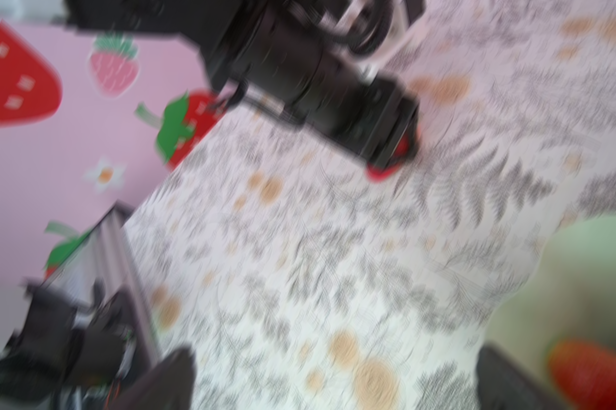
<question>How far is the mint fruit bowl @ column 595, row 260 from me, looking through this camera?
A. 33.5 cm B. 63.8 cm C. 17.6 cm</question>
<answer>C.</answer>
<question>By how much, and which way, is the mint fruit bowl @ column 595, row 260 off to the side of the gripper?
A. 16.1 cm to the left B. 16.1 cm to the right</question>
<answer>B.</answer>
